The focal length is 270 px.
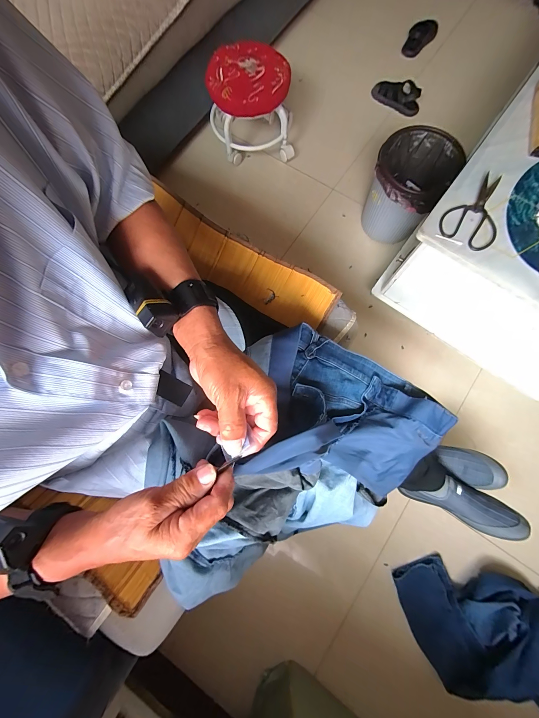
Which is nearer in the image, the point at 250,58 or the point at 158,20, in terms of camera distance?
the point at 158,20

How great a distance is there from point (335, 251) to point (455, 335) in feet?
1.70

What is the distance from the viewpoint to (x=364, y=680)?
79.9cm

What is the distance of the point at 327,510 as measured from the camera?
46.8 cm

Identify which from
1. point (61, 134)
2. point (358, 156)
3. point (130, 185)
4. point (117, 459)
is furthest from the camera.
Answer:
point (358, 156)

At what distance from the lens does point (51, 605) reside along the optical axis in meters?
0.43

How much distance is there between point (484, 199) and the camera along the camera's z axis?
0.59 meters

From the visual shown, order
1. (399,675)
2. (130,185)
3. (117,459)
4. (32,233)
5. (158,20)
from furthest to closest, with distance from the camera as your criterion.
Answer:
(399,675) > (158,20) > (117,459) > (130,185) > (32,233)

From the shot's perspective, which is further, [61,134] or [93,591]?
[93,591]

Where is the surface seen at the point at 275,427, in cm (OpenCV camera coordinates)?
(0.6, 7.6, 29.4)

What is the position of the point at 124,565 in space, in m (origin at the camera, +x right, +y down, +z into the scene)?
(-0.227, 0.323, 0.418)

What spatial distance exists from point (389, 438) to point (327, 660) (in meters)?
0.80

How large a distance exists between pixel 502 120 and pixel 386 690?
1.59m

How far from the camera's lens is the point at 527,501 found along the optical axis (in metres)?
0.84

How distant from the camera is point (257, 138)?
114.0cm

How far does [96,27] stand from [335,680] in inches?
75.61

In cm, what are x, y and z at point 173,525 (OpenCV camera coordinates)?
(-8.8, 15.2, 24.5)

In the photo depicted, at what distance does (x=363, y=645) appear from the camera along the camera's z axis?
83.4 cm

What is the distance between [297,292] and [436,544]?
0.89 meters

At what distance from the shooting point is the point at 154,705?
0.66 metres

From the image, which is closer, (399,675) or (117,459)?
(117,459)

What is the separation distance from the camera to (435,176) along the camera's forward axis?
2.922 feet

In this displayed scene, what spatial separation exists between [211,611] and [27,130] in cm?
122.6
